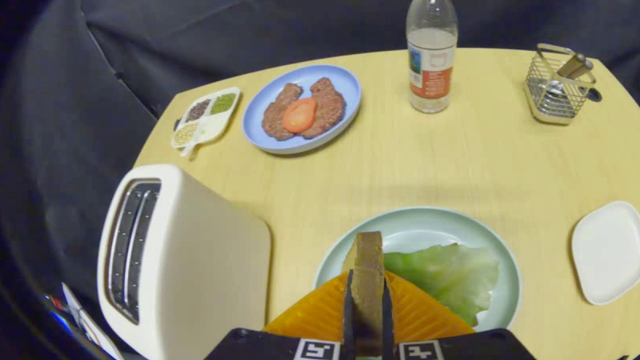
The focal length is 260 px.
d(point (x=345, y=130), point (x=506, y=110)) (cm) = 26
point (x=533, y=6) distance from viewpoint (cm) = 31
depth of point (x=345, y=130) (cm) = 38
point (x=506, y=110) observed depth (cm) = 31
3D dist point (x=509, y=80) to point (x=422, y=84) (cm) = 21
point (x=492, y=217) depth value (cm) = 24
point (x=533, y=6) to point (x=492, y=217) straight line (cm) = 63
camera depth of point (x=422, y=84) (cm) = 30
